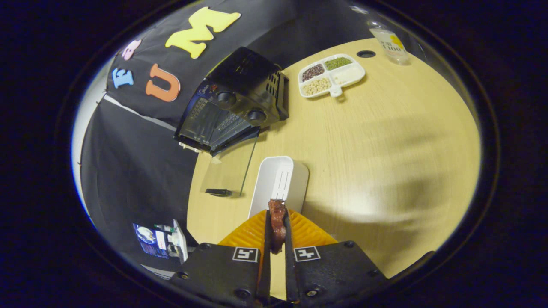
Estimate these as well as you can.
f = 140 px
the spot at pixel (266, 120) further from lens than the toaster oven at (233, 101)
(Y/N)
Y
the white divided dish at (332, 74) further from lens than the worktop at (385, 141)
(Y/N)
Y
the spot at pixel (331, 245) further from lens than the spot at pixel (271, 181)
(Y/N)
N
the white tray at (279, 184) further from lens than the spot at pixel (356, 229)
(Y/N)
Y
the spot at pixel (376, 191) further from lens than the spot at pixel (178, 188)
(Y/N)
N
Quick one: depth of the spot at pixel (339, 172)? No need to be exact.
18 centimetres
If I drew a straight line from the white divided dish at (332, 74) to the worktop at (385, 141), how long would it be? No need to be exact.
20 centimetres
